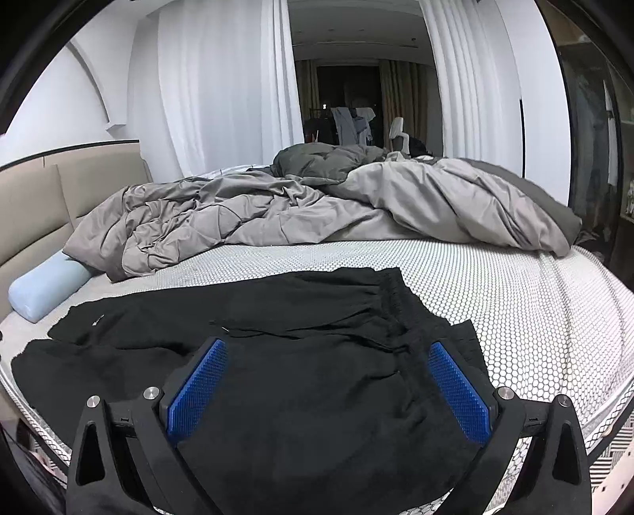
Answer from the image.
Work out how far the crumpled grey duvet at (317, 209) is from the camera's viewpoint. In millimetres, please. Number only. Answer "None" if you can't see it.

684

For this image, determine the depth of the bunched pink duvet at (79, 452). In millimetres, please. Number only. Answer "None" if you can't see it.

None

